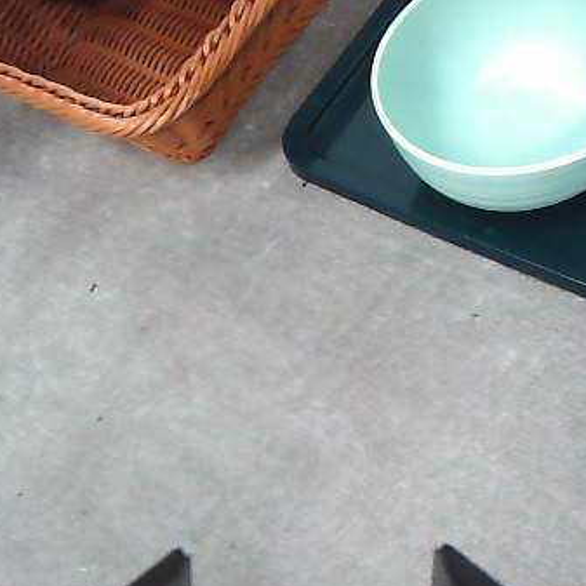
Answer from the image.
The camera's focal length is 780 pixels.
Which thirds line would the teal bowl located at (520, 82) have to cross the centre of the frame to reach: left or right?
left
Would a gripper starting at the right edge of the image have less or more risk of hitting the basket located at (152, 65) than one at the left edge?
less
